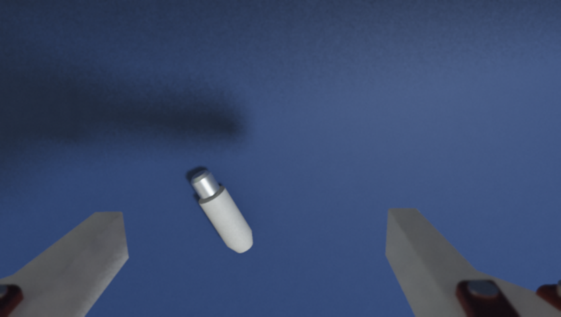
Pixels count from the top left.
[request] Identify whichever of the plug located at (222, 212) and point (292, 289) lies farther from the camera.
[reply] Point (292, 289)
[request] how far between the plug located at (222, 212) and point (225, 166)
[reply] 26 mm
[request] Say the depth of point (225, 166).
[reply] 224 mm
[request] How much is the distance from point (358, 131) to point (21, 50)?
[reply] 180 mm
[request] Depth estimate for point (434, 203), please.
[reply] 240 mm
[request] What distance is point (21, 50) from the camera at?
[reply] 197 mm
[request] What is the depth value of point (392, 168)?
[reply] 231 mm
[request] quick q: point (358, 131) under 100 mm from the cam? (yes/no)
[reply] No
